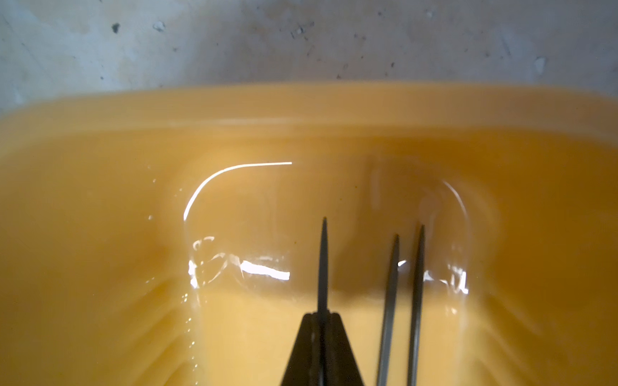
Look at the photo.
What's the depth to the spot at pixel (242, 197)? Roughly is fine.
11 cm
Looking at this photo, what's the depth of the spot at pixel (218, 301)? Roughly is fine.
12 cm
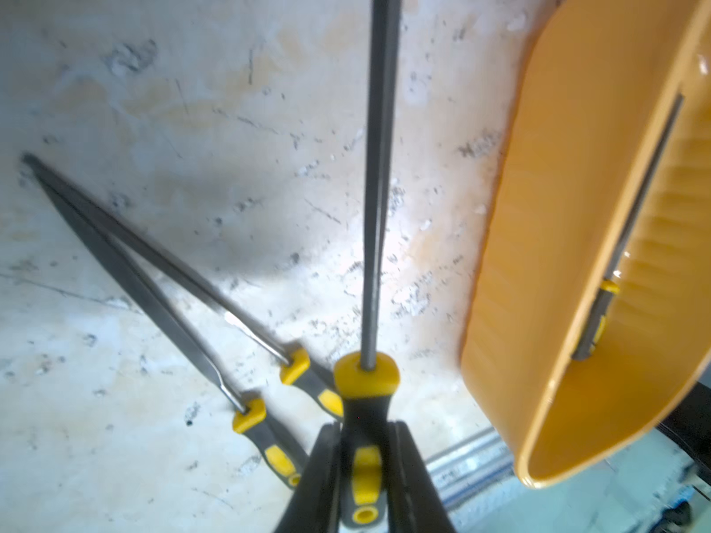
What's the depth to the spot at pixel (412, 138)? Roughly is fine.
13 cm
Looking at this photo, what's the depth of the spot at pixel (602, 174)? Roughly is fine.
10 cm
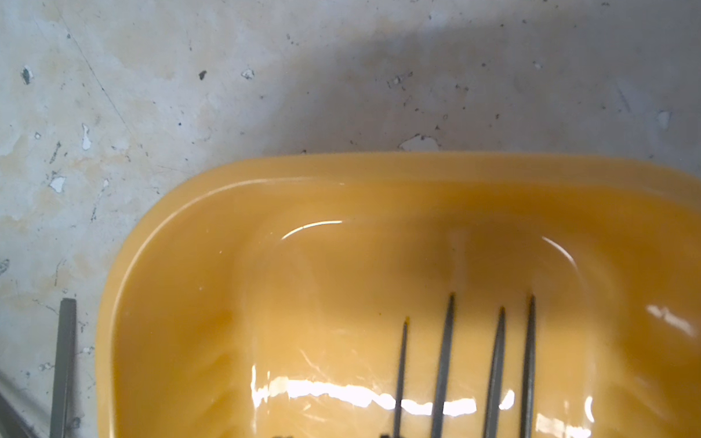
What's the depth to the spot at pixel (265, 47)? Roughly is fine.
15 cm
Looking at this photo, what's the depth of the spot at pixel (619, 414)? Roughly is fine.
14 cm
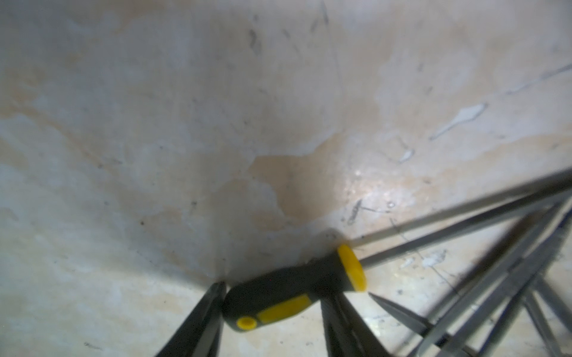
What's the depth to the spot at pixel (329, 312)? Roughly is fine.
8 cm
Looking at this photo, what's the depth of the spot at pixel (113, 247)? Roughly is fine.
9 cm
